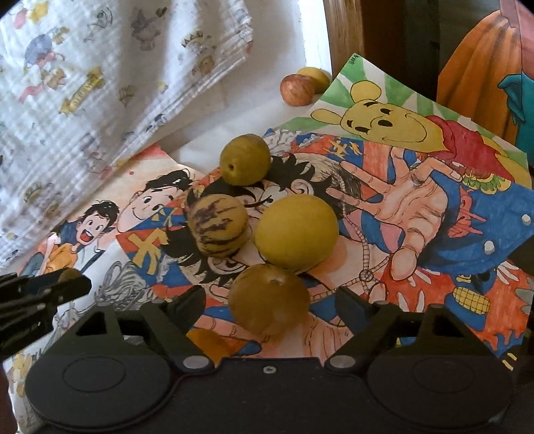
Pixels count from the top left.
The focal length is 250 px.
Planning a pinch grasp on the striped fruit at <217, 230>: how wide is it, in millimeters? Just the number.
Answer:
48
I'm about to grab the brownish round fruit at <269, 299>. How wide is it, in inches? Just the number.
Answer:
1.9
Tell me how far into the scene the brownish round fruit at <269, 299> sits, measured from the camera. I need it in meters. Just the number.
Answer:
0.143
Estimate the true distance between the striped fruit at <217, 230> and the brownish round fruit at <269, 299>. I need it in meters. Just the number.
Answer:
0.070
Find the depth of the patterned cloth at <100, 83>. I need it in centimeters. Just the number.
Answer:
21.7
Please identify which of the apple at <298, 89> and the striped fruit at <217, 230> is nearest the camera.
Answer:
striped fruit
